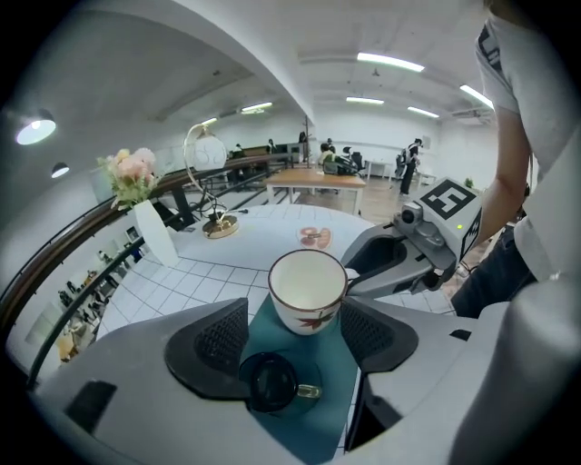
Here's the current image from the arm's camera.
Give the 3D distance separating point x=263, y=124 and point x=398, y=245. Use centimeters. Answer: Approximately 615.8 centimeters
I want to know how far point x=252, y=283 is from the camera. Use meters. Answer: Approximately 0.301 meters
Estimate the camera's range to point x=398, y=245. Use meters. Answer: Approximately 0.154 meters
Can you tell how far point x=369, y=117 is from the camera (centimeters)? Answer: Approximately 395.7 centimeters
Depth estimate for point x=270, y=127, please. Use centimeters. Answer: Approximately 455.1 centimeters
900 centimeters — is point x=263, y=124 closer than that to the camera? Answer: Yes
